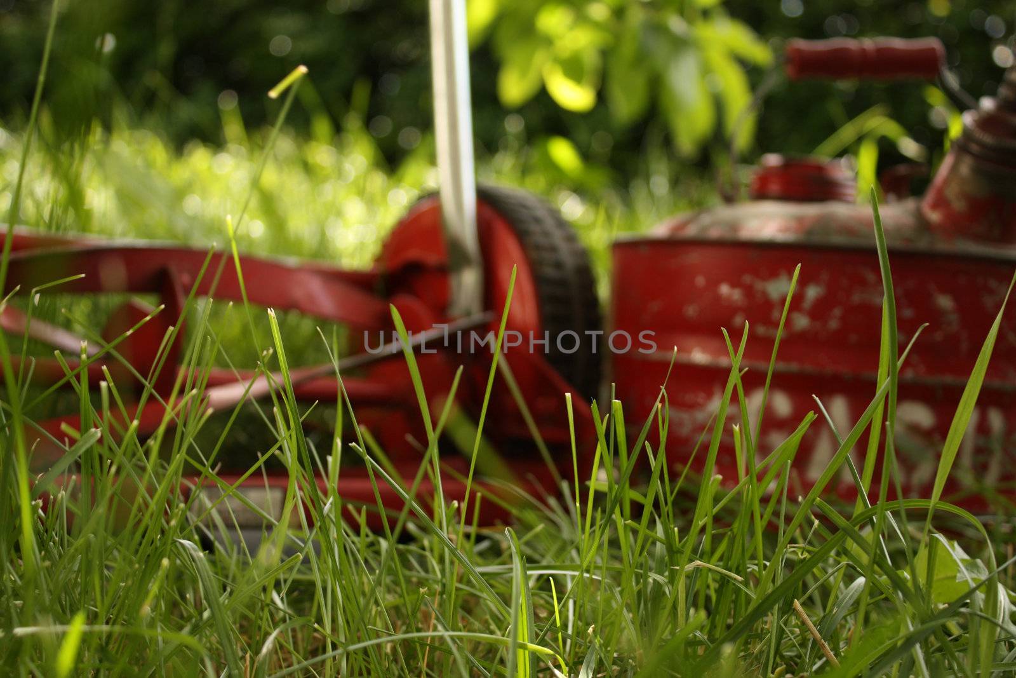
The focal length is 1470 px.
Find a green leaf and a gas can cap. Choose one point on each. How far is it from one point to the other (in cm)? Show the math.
Green leaf: pixel (686, 98), depth ≈ 118.4 cm
Gas can cap: pixel (802, 180), depth ≈ 89.9 cm
Offset in the image plane ≈ 10.3 cm
Depth offset = 118.4 − 89.9 = 28.5 cm
Distance = √(offset in the image plane² + depth offset²) = √(10.3² + 28.5²) = 30.3 cm
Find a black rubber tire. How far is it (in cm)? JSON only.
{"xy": [556, 283], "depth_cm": 85.5}
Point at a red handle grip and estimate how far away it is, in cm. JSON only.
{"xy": [863, 58], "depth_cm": 89.4}
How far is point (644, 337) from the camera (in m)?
0.876
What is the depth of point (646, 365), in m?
0.873
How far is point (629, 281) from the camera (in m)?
0.884
